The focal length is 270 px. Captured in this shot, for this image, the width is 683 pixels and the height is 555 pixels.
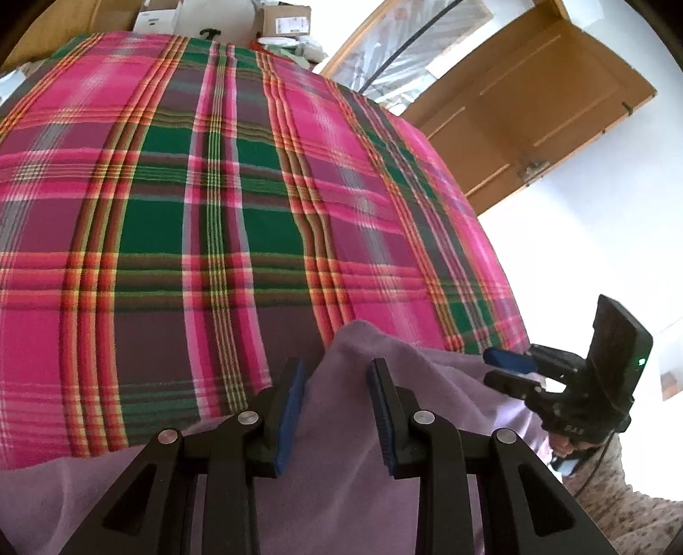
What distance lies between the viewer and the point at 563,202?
1.089m

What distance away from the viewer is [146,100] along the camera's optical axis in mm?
151

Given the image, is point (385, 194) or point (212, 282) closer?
point (212, 282)

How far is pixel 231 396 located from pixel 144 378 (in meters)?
0.043

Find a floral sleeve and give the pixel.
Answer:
[628,512]

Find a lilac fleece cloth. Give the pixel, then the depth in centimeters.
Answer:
(336,437), 11.0 centimeters

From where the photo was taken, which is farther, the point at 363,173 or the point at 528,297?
the point at 528,297

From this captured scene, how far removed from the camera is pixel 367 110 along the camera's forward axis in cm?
42.1

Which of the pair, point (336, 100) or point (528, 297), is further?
point (528, 297)

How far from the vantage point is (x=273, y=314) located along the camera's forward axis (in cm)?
14.6

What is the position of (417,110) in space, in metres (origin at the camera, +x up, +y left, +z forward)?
(1.201, -0.544, 1.636)

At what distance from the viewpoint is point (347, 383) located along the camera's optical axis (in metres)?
0.127

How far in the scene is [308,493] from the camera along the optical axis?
0.090 metres

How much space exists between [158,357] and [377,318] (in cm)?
14.4

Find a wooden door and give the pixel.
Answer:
(539, 101)

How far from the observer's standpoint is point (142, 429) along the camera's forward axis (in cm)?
7.9

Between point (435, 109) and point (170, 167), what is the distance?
1896 mm

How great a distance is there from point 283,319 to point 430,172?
414mm

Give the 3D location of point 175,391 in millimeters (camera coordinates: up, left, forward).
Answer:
(-49, 74, 97)

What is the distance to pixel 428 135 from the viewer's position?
1567 mm
